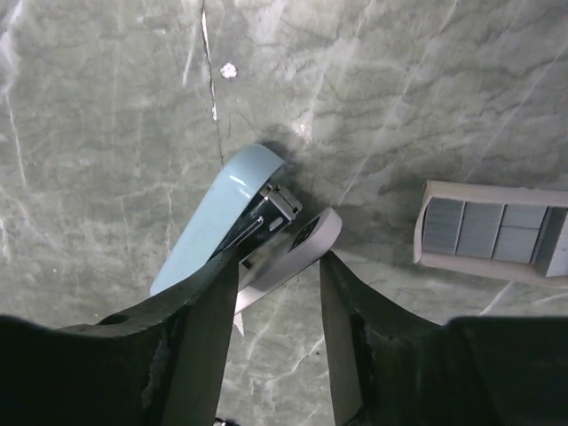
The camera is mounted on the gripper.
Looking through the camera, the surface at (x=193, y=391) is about 7.9 cm away.
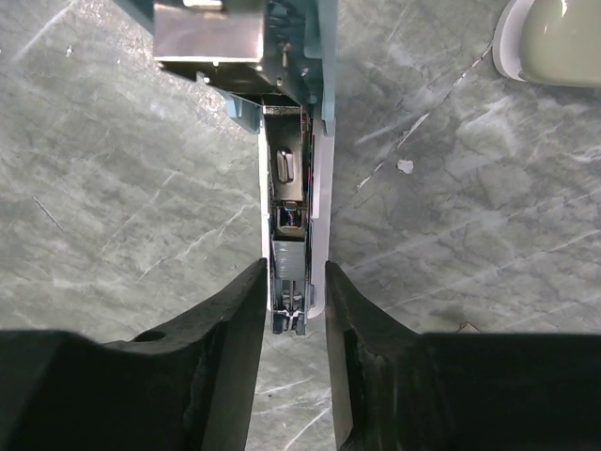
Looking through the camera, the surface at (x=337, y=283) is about 11.3 cm away.
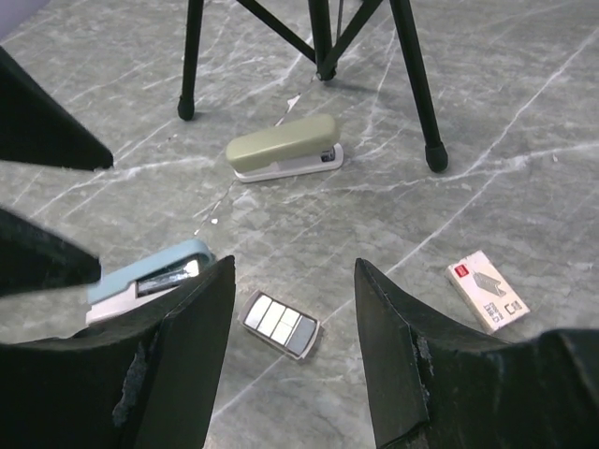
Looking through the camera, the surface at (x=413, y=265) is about 29.8 cm away.
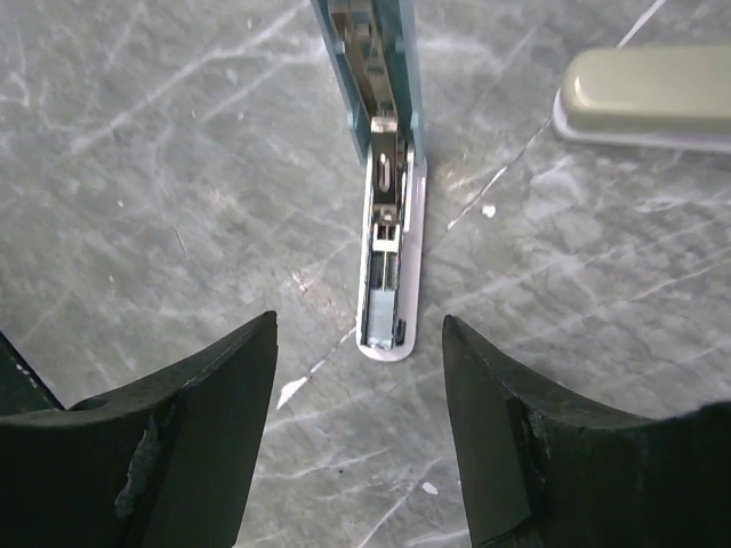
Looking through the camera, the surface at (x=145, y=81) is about 25.7 cm away.
